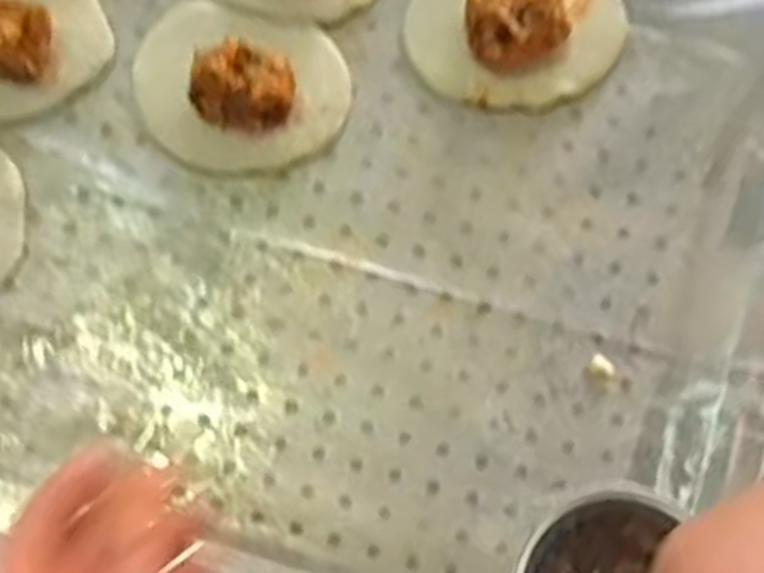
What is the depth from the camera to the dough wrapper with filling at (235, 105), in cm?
48.0
